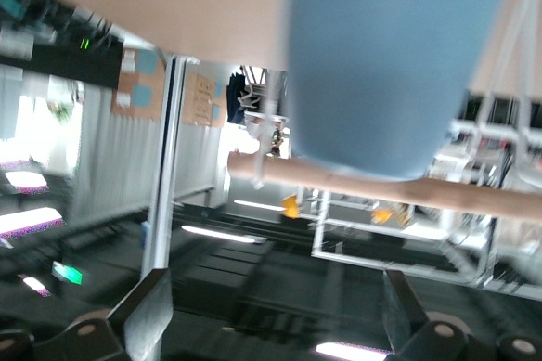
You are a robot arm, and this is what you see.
right shift needed to reach the rod at (501,198)? Answer in JSON. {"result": true}
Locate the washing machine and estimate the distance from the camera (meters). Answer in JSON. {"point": null, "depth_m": null}
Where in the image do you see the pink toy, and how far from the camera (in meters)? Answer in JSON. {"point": null, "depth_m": null}
